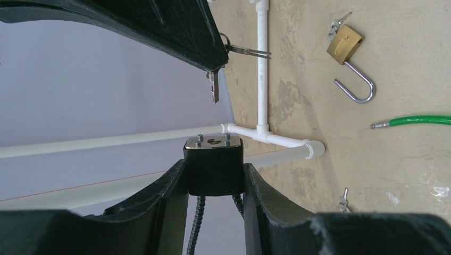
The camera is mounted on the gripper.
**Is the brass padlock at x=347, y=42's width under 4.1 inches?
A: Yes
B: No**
A: Yes

